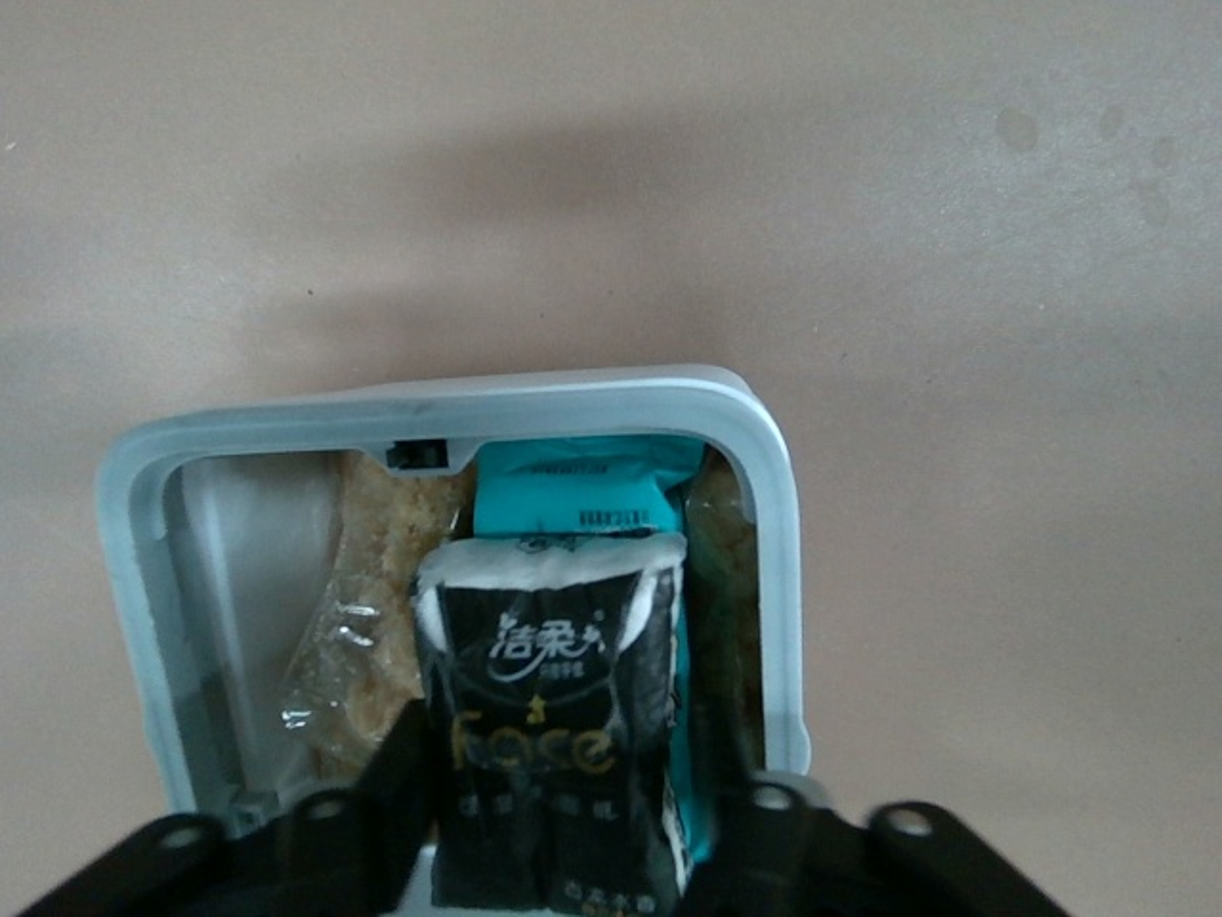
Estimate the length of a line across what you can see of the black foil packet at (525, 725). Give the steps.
True size ≈ 4.6 cm
Endpoints: (436, 725), (673, 725)
Size in the image = 673 − 436 = 237 px
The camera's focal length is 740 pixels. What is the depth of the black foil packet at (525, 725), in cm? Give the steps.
Depth = focal length × true size ÷ size in the image = 740 × 4.6 ÷ 237 = 14.4 cm
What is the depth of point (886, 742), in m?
0.27
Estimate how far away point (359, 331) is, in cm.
26.6
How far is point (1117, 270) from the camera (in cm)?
23.1
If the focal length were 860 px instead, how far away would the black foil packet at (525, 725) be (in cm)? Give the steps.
Depth = focal length × true size ÷ size in the image = 860 × 4.6 ÷ 237 = 16.7 cm
